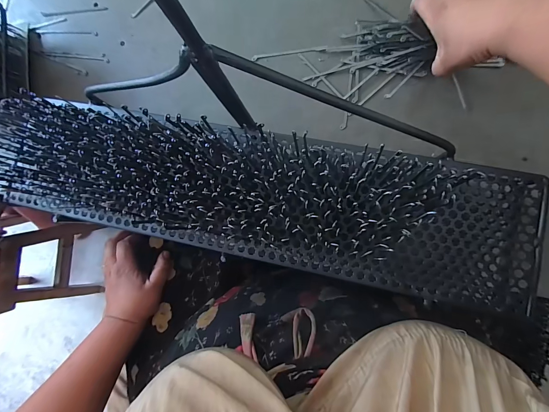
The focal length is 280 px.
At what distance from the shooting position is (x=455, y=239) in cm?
27.5

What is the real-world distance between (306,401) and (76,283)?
0.94 meters

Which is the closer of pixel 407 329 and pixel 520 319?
pixel 407 329

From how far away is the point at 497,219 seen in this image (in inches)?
10.70

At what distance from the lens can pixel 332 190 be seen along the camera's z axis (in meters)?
0.25

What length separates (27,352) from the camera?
3.349 ft

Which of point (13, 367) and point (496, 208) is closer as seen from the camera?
point (496, 208)

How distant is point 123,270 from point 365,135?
0.39 metres

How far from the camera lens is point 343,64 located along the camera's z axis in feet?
1.22

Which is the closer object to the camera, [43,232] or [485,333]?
[485,333]

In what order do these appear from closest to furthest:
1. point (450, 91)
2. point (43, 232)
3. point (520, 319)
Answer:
1. point (450, 91)
2. point (520, 319)
3. point (43, 232)

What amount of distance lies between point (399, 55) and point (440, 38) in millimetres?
57

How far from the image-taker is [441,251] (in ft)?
0.91

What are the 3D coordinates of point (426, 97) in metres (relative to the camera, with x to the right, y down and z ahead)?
(0.201, -0.144, 0.358)

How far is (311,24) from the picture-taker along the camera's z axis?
1.258 ft

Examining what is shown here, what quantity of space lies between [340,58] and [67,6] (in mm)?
450

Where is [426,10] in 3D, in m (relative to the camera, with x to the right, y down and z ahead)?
(0.173, -0.222, 0.306)

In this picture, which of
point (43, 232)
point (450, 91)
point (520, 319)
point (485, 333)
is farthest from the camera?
point (43, 232)

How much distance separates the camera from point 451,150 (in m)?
0.27

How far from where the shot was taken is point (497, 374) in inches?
9.20

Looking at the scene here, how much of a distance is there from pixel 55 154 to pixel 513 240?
0.48 m

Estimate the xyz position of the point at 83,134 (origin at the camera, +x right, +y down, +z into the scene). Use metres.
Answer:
(-0.207, -0.078, 0.299)

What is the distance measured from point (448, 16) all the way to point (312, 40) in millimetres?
166
